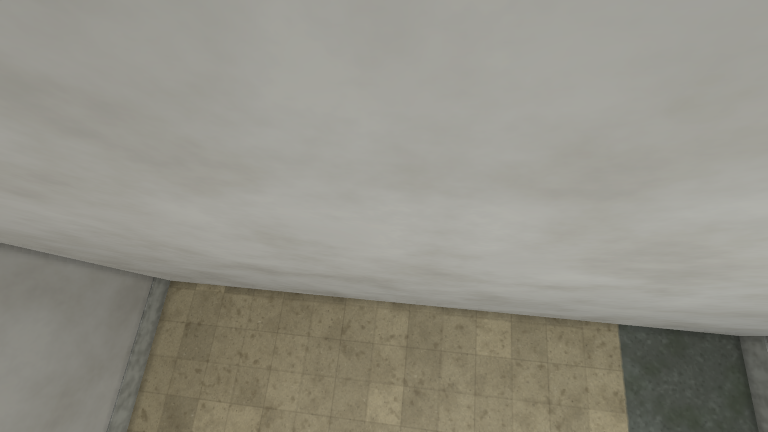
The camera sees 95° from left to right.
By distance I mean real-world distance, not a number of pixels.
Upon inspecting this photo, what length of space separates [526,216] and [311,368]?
1.92 meters

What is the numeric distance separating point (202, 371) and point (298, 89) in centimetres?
234.9

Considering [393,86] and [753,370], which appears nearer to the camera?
[393,86]

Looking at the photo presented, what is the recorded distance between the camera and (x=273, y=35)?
0.23 metres

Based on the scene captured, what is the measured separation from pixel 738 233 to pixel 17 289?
2239 millimetres

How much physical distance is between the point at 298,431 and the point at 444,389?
857 mm

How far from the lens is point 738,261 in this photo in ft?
2.02

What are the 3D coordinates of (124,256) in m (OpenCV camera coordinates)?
(-1.033, 0.161, 1.394)

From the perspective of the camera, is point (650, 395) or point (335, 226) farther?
point (650, 395)

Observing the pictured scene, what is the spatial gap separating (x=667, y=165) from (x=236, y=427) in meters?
2.37

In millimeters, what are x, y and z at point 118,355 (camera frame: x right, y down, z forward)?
(-1488, 782, 1963)

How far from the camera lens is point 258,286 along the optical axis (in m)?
2.07

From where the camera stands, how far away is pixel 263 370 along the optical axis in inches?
82.49

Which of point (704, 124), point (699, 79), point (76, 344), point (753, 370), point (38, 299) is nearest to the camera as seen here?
point (699, 79)

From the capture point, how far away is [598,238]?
573 mm

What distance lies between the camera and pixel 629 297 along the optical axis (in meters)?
1.10

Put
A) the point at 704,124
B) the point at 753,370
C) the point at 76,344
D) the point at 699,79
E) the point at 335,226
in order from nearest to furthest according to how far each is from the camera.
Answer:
1. the point at 699,79
2. the point at 704,124
3. the point at 335,226
4. the point at 76,344
5. the point at 753,370

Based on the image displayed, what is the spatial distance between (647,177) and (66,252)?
6.389ft

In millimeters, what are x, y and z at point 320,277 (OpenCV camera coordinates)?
(-253, 245, 1396)

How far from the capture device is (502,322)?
207.4 centimetres

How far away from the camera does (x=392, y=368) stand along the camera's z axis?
2042mm

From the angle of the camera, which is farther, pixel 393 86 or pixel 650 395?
pixel 650 395

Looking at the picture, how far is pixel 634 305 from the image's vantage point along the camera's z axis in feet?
4.10
